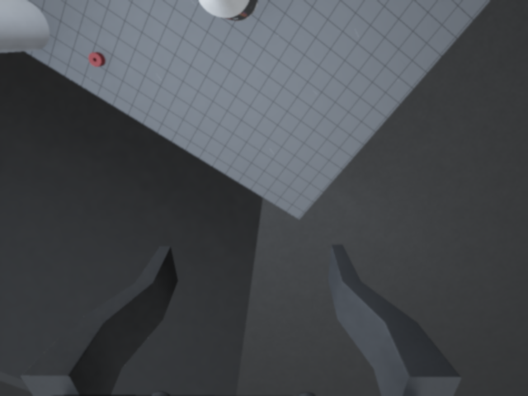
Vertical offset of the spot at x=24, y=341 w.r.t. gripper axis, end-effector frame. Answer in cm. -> down by 25.7
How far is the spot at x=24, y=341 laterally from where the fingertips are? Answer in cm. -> left by 30.4
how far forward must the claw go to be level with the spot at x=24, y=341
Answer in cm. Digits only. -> 14.7
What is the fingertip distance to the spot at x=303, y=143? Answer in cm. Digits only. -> 45.0
